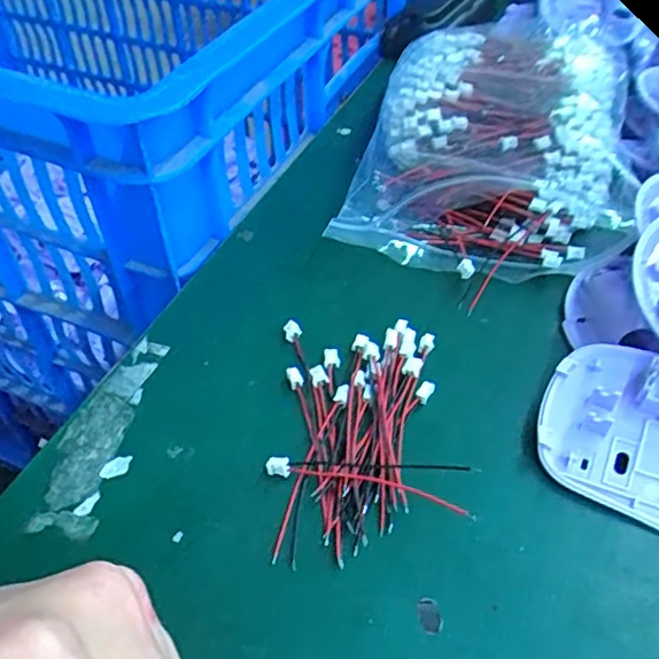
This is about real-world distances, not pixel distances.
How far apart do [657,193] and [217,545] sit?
209mm

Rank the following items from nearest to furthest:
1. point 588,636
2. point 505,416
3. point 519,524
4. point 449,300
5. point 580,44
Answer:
point 588,636 → point 519,524 → point 505,416 → point 449,300 → point 580,44

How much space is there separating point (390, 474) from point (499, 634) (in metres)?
0.056

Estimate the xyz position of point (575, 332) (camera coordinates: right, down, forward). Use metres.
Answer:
(0.099, 0.001, 0.267)

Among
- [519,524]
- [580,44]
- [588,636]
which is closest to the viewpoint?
[588,636]

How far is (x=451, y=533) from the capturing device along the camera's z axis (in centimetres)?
20.8

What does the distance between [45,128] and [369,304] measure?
0.523 ft

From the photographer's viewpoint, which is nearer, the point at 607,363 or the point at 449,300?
the point at 607,363

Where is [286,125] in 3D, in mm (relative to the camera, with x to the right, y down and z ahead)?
(-24, -115, 374)

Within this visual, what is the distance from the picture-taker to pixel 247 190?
1.202 feet

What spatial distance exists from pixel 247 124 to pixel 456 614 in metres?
0.252

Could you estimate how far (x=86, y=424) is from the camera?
9.71 inches

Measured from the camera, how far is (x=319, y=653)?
0.188m

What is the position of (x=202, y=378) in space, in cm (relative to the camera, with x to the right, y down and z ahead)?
(-5.0, 1.9, 26.3)

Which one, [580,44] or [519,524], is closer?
[519,524]

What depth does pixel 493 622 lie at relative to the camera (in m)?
0.191

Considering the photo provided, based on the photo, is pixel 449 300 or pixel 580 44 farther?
pixel 580 44

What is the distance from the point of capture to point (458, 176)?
308mm

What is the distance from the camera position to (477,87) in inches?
12.92

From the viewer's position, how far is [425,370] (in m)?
0.252

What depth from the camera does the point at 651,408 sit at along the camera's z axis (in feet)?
0.718

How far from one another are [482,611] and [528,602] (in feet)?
0.046

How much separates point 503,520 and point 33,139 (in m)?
0.253
